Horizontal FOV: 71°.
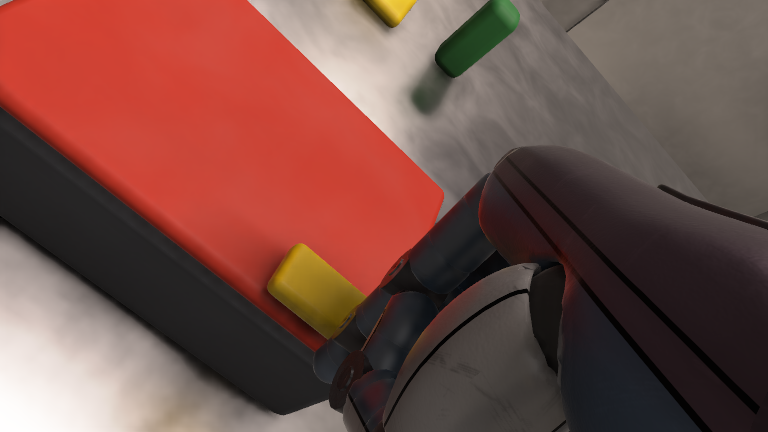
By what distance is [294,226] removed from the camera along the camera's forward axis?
18.5cm

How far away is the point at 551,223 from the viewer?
85mm

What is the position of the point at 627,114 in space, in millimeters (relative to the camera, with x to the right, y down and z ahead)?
(334, -139, 736)

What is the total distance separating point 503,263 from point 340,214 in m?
0.082

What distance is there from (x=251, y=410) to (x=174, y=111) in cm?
11.9

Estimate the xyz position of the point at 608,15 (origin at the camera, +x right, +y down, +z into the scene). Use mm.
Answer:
(637, -569, 1521)

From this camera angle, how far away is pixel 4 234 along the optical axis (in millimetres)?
184

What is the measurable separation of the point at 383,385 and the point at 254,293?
70 millimetres

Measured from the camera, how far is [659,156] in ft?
2.450

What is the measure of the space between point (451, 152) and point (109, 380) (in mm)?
276

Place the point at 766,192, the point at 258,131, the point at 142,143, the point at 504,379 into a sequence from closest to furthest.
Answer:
the point at 504,379, the point at 142,143, the point at 258,131, the point at 766,192

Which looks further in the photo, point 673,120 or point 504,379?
point 673,120

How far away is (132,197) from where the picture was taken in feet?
0.503

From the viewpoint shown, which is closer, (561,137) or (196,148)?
(196,148)

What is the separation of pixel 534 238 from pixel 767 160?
6.365 feet

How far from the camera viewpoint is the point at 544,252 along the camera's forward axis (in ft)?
0.273

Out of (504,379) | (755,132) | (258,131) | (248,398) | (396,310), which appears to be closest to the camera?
(504,379)

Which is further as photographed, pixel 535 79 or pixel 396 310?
pixel 535 79

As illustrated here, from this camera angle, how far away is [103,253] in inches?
6.93

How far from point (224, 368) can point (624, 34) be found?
64.53 inches

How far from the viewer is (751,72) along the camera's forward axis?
4.921 feet

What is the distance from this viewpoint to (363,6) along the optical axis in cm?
40.6

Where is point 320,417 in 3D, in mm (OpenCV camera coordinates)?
(-27, 87, 231)
